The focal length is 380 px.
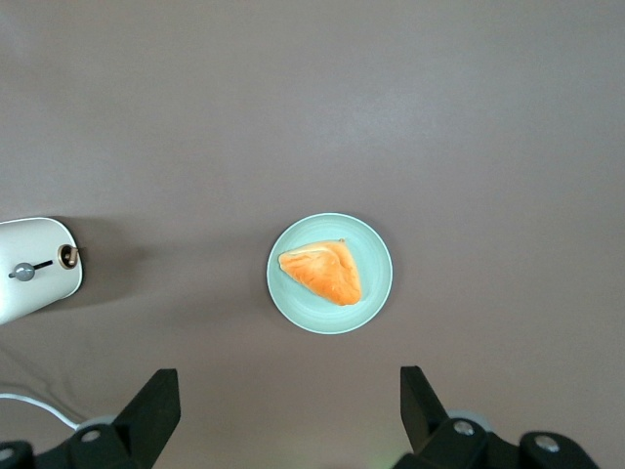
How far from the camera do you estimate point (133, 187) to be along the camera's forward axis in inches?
23.78

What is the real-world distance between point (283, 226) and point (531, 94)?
0.438m

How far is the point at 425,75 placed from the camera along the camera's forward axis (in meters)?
0.573

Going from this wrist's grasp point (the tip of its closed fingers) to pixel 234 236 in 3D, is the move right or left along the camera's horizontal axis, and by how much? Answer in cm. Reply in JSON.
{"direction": "left", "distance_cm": 12.4}

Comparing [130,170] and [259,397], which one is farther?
[259,397]

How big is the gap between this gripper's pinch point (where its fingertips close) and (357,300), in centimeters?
46.3

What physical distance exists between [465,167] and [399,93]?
0.156m

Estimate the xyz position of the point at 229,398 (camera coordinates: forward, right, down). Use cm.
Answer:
(66.2, -15.4, 28.8)

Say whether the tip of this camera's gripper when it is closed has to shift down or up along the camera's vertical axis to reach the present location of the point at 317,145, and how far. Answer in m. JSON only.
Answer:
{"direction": "up", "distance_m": 0.195}

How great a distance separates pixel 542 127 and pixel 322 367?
0.530 meters

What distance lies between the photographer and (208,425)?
0.671 m

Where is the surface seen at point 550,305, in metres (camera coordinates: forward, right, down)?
(0.631, 0.395, 0.119)

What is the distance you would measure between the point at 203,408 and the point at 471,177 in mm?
605

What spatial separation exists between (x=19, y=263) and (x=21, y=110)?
0.262 m

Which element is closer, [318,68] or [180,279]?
[318,68]

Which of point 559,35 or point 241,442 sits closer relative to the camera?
point 559,35

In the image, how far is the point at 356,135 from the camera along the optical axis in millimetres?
588

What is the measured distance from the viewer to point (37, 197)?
0.608m

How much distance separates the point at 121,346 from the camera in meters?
0.648

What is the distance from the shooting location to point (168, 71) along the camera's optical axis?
576 mm

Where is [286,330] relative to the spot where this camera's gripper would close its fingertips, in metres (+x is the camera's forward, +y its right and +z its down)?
(0.486, -0.042, 0.109)

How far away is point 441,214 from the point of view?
60.7 centimetres

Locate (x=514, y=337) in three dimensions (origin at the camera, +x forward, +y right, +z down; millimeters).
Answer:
(641, 338, 176)

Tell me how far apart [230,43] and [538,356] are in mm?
723

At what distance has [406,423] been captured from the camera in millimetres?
126
